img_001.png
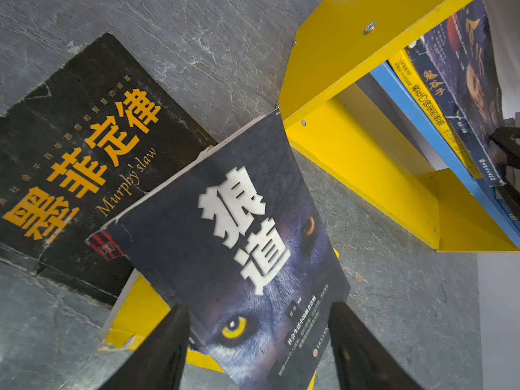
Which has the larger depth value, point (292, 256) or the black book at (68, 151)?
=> point (292, 256)
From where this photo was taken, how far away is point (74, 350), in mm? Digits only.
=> 155
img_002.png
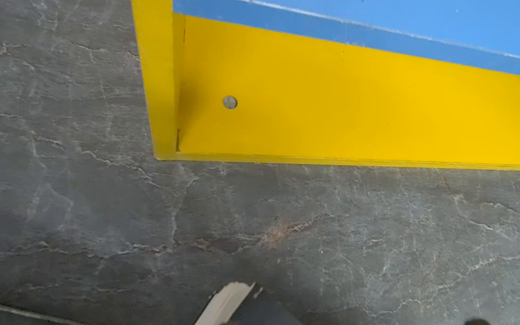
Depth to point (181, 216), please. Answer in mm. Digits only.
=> 243
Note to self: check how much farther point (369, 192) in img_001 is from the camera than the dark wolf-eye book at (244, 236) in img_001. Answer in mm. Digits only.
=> 210
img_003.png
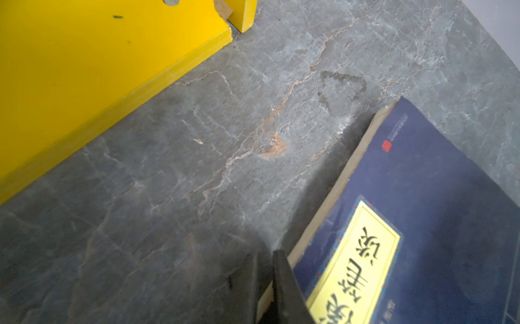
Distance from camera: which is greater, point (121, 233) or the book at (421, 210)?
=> book at (421, 210)
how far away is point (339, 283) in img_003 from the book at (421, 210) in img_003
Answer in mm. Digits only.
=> 83
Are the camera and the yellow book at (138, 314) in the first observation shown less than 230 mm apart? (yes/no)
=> yes
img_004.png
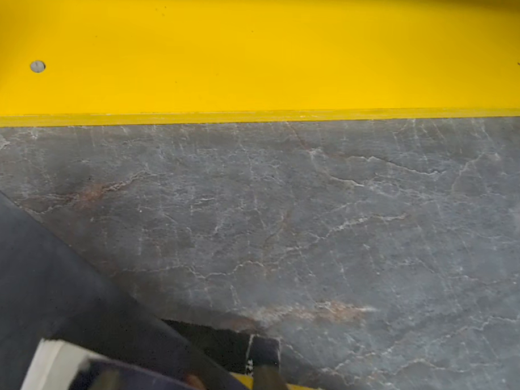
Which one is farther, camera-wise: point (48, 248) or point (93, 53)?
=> point (93, 53)
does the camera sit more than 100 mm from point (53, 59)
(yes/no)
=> yes
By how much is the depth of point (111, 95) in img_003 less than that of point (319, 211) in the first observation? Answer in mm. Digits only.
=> 230
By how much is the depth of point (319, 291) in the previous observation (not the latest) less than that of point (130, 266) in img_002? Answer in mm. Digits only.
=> 133
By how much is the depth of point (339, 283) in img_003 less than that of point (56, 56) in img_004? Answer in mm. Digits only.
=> 132
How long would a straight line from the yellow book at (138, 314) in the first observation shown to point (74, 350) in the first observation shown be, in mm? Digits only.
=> 69
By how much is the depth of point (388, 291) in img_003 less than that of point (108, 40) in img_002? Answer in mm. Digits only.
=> 165
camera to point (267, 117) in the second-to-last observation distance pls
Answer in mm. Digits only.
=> 126
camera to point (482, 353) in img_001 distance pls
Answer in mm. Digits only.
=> 574
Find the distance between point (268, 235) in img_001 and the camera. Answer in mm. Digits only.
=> 188
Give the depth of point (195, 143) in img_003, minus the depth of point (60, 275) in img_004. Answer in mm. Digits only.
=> -21
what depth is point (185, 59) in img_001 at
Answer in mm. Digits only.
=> 244
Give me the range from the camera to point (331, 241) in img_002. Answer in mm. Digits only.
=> 252
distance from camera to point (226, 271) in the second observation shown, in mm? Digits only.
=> 237
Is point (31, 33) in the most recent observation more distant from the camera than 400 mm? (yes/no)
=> no
